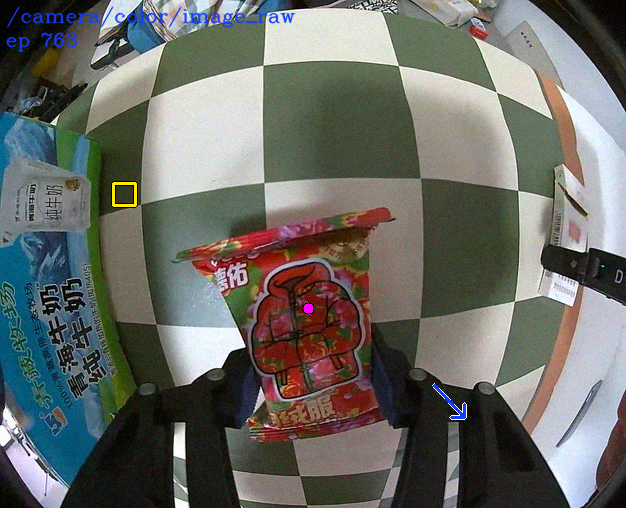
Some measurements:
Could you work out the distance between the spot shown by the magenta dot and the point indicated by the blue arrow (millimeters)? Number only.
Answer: 74
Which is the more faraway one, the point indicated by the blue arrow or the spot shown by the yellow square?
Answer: spot shown by the yellow square
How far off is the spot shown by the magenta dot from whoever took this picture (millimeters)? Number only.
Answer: 91
